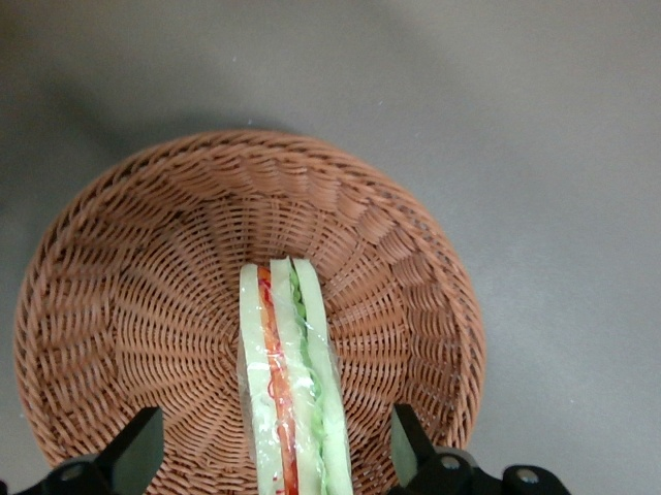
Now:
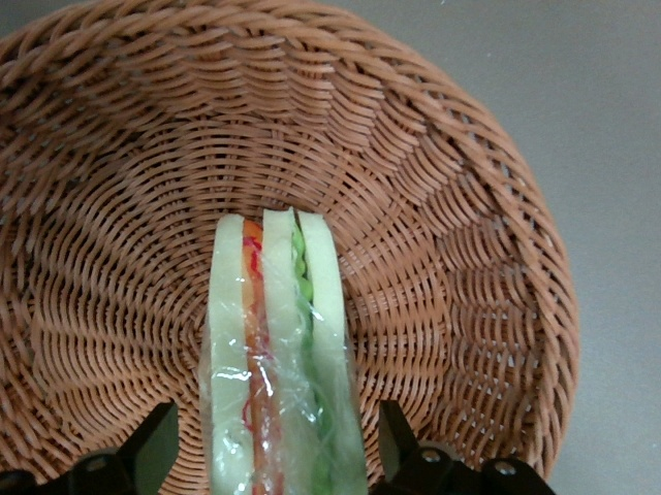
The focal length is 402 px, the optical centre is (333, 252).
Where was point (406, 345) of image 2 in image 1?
[376, 342]
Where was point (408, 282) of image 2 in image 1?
[373, 297]
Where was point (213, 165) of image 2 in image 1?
[233, 230]
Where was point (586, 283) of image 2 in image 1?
[505, 286]
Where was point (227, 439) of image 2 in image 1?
[260, 403]
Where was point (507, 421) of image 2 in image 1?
[446, 387]
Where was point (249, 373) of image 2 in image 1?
[269, 365]
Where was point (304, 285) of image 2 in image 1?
[299, 307]
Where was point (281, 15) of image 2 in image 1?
[271, 145]
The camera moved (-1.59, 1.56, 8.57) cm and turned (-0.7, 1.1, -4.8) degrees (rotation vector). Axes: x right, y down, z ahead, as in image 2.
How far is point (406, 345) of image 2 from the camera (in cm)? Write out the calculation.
Match in image 1: (376, 342)
Lens distortion: small
Without the rotation = (376, 342) rotated by (0.7, -1.1, 4.8) degrees = (361, 340)
Shift in x = 361 - 406 = -45 px
Pixels from centre = 361 - 333 = 28 px
Depth = (focal length * move right - pixels from centre * move ahead) / shift = (402 * (-1.59) - 28 * 8.57) / (-45) = (-639.18 - 239.96) / (-45) = -879.14 / (-45) = 19.5 cm
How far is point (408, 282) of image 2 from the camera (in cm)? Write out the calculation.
Match in image 1: (373, 297)
Lens distortion: small
Without the rotation = (373, 297) rotated by (0.7, -1.1, 4.8) degrees = (361, 295)
Shift in x = 361 - 408 = -47 px
Pixels from centre = 361 - 333 = 28 px
Depth = (focal length * move right - pixels from centre * move ahead) / shift = (402 * (-1.59) - 28 * 8.57) / (-47) = (-639.18 - 239.96) / (-47) = -879.14 / (-47) = 18.7 cm
